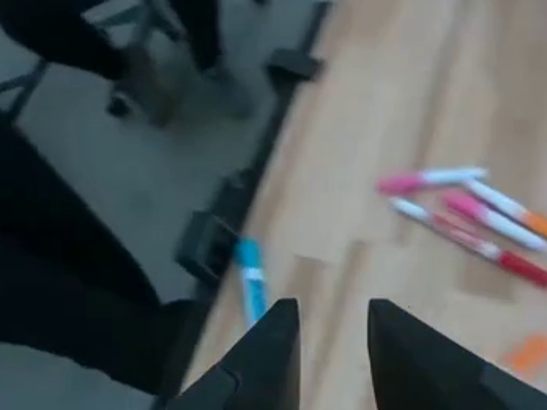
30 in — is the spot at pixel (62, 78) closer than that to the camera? no
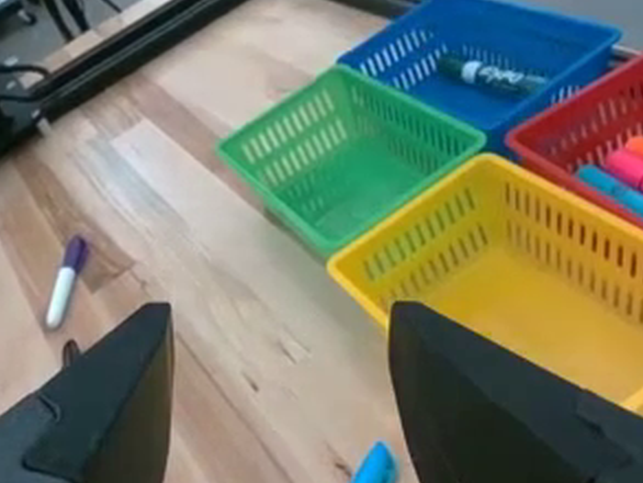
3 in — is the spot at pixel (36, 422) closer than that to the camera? yes
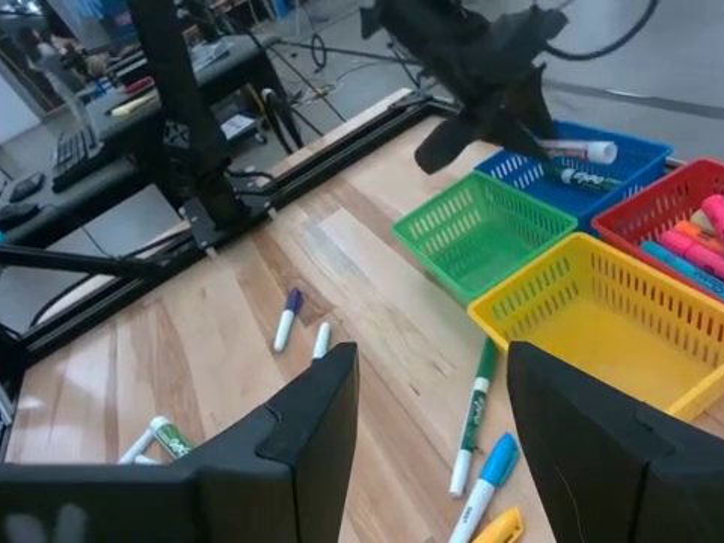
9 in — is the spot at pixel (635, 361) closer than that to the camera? no
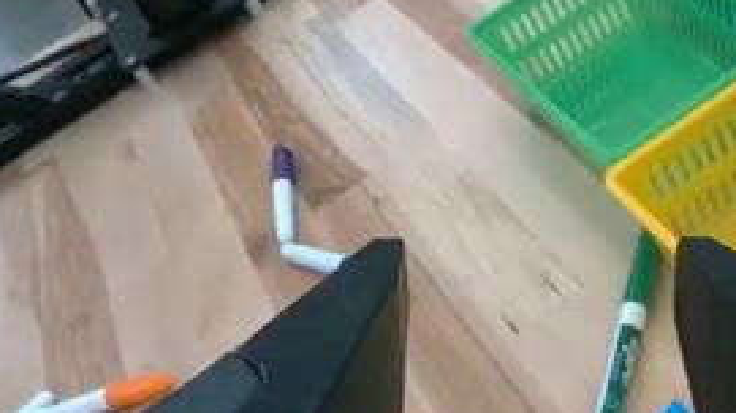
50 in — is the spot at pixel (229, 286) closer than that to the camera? yes
